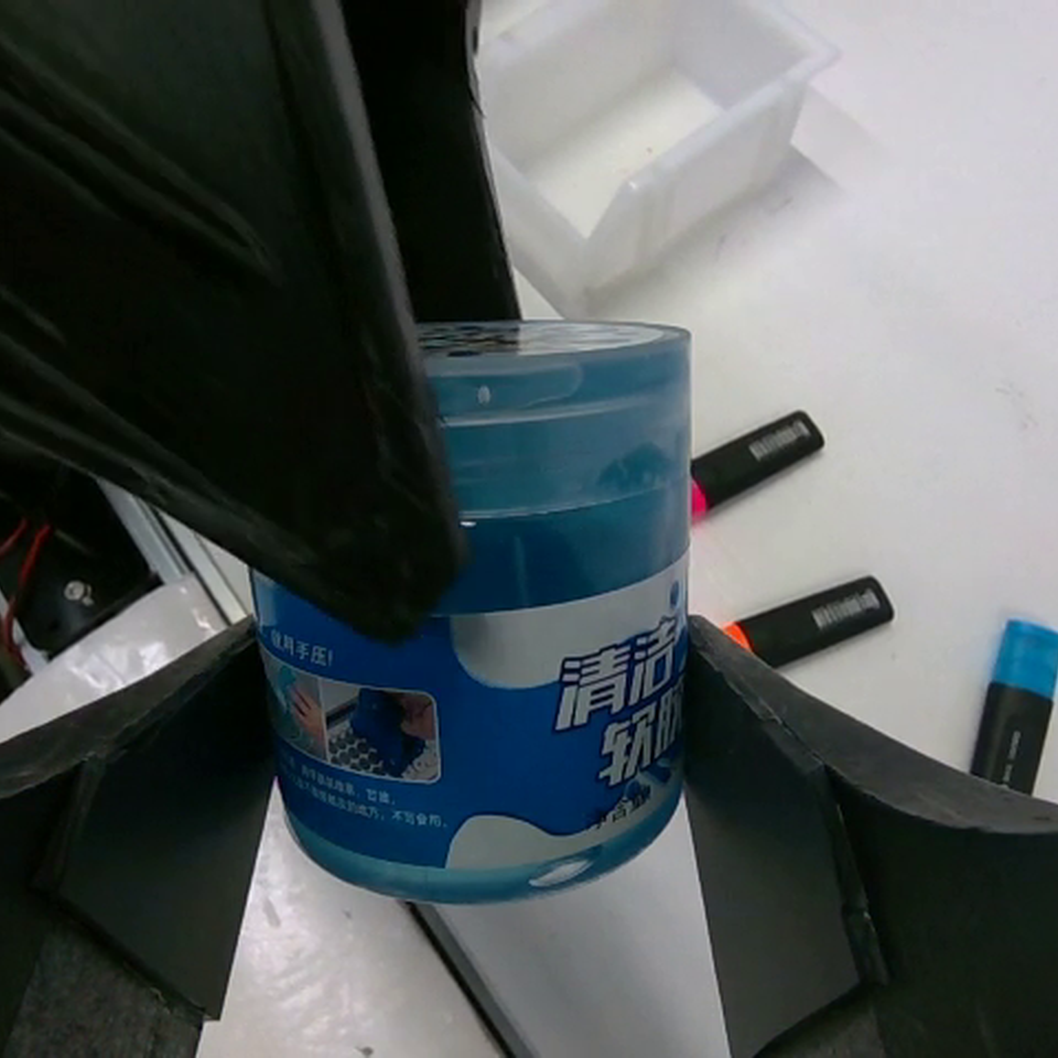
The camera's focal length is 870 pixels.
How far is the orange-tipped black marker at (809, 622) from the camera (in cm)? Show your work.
True span ≈ 2.5 cm
Opposite edges: (801, 598), (819, 650)
Span in pixels = sqrt((819 - 801)^2 + (650 - 598)^2) = 55 px
Depth = focal length * true span / span in pixels = 870 * 2.5 / 55 = 39.5 cm
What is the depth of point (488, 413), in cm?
9.5
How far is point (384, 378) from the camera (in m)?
0.077
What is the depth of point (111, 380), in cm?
7.7
